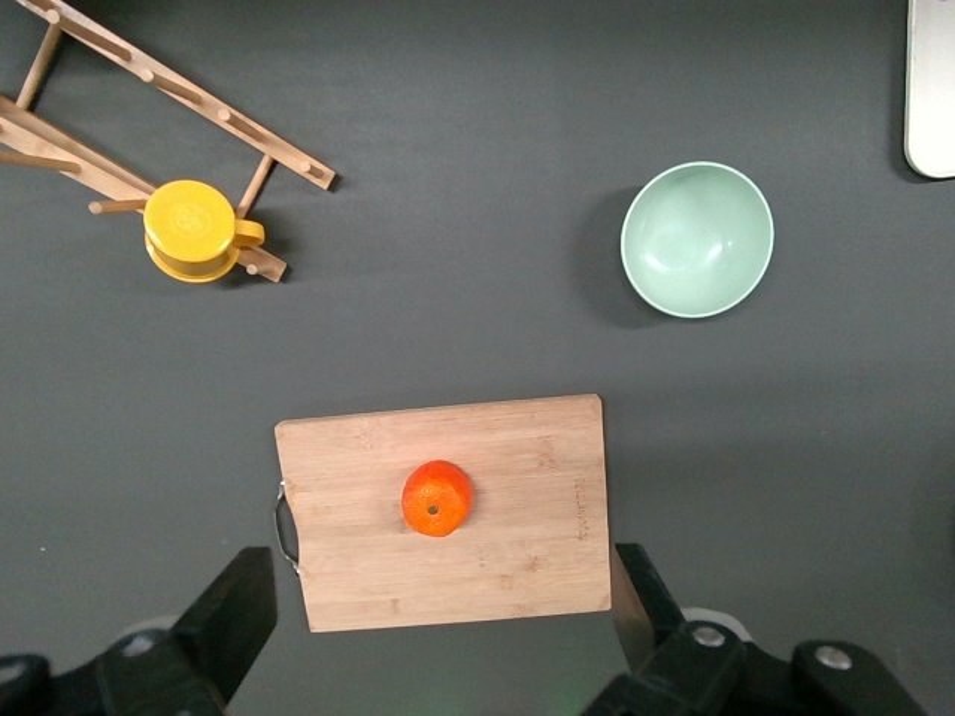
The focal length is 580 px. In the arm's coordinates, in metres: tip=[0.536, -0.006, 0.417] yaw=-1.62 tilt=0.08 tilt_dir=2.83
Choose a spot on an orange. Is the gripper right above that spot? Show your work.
Orange: at (437, 497)
Going straight down, the gripper lands at: (480, 357)
Offset right in the image ~ -0.041 m
Offset up in the image ~ -0.122 m
Image right, in the arm's axes = (cos(yaw), sin(yaw)) = (cos(-1.62), sin(-1.62)) = (-0.049, -0.999)
Image up, in the arm's axes = (-sin(yaw), cos(yaw)) = (0.999, -0.049)
Move = offset right * image right + offset up * image up = -0.041 * (-0.049, -0.999) + (-0.122) * (0.999, -0.049) = (-0.120, 0.047) m
Goal = tip + move = (0.536, -0.006) + (-0.120, 0.047) = (0.416, 0.041) m
Length of the move = sqrt((-0.120)**2 + 0.047**2) = 0.129 m
Lined up (within 0.02 m)? 0.129 >= 0.02, so no
